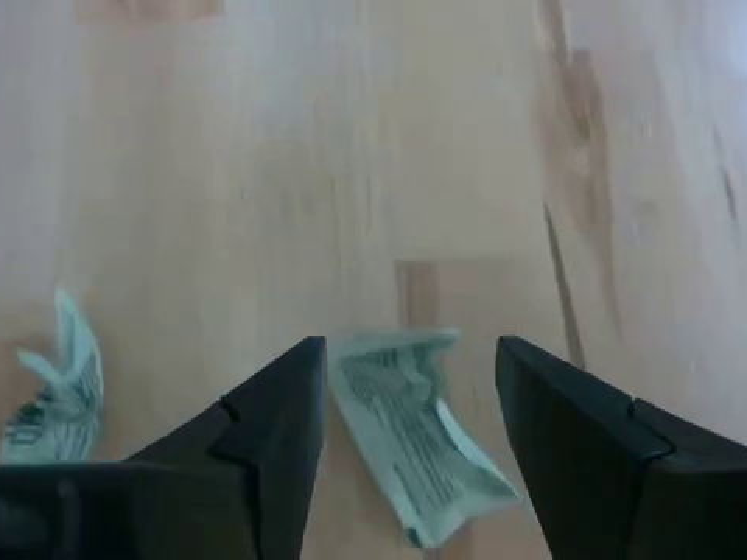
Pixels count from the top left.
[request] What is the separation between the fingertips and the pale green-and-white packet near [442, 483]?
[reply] 0.032 m.
